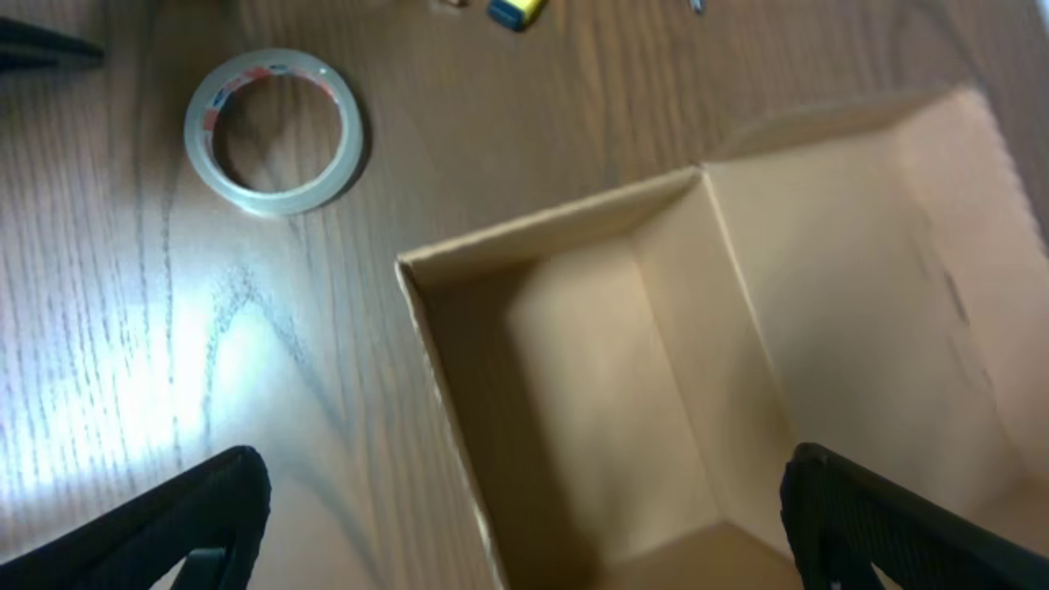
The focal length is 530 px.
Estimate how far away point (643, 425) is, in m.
0.32
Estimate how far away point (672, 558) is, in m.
0.29
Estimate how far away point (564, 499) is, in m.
0.31
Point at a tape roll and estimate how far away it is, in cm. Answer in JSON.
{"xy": [271, 63], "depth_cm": 31.1}
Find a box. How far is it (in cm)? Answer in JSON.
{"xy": [781, 297], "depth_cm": 23.4}
